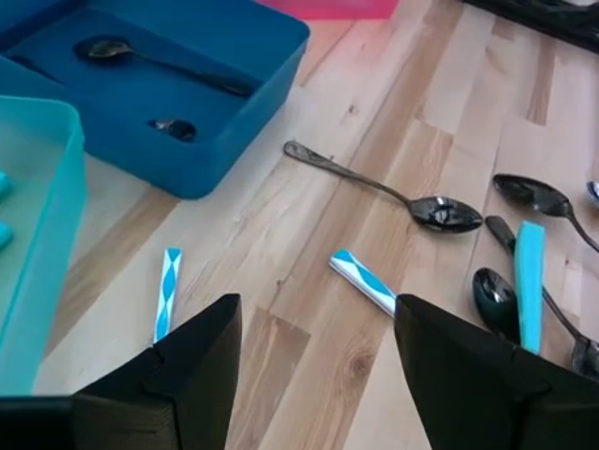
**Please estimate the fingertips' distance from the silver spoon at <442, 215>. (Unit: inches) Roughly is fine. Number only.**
10

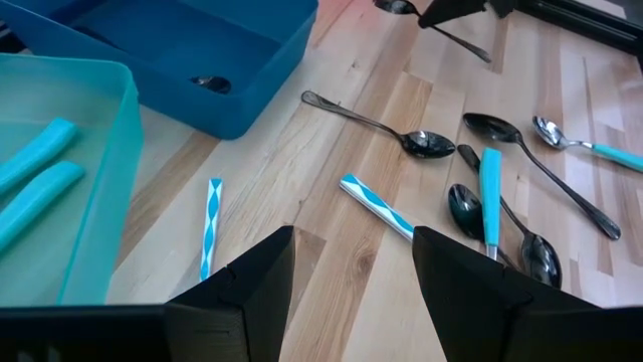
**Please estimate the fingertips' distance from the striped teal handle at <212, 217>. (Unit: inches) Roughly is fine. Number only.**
7

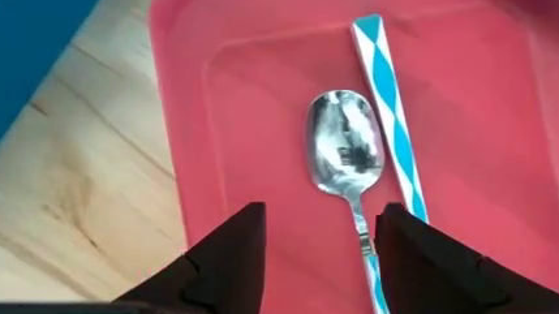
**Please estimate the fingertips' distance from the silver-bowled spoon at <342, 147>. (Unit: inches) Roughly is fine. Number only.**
3

